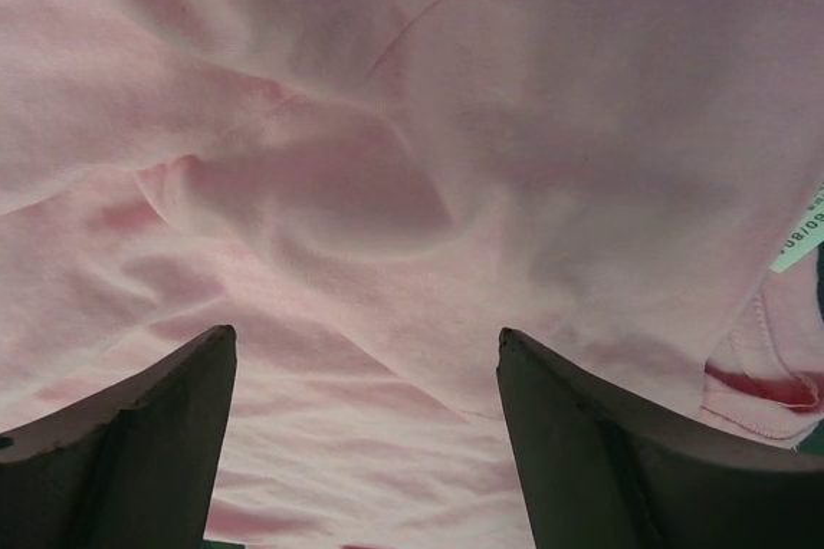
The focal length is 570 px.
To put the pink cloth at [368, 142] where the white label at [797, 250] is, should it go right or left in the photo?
Right.

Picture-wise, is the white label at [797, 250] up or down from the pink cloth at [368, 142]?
Down.

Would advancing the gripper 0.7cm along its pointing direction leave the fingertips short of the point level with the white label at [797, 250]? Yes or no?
Yes.

